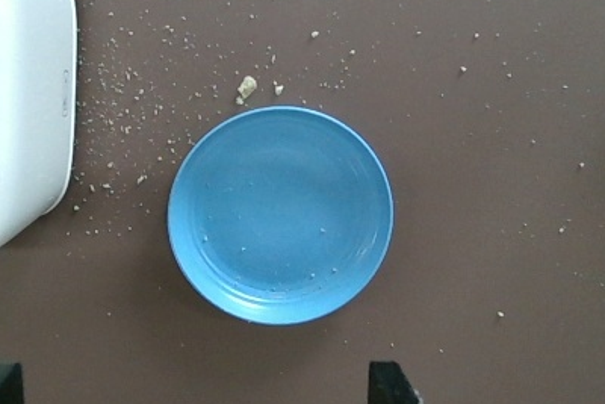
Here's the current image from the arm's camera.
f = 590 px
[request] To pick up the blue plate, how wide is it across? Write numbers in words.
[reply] twenty centimetres
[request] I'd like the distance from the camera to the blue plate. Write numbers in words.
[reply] fifty-three centimetres
